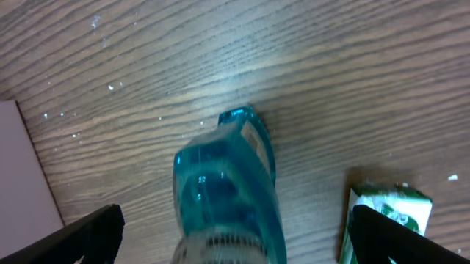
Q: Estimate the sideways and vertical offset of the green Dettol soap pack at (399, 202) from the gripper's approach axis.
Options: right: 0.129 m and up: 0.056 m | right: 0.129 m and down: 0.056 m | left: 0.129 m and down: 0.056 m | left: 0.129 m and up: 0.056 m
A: right: 0.129 m and down: 0.056 m
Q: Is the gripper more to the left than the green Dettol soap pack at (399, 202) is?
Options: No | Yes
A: Yes
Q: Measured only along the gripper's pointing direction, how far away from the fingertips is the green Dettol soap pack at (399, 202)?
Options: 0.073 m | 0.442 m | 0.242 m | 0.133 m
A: 0.073 m
